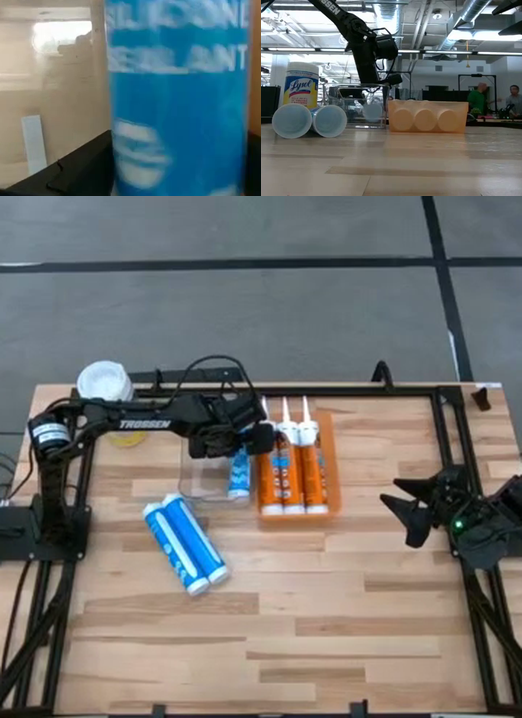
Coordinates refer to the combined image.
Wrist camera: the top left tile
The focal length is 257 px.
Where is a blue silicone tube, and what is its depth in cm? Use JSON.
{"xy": [175, 95], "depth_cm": 7.1}
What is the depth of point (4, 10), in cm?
12.3
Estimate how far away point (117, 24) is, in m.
0.073
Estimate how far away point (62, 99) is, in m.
0.136
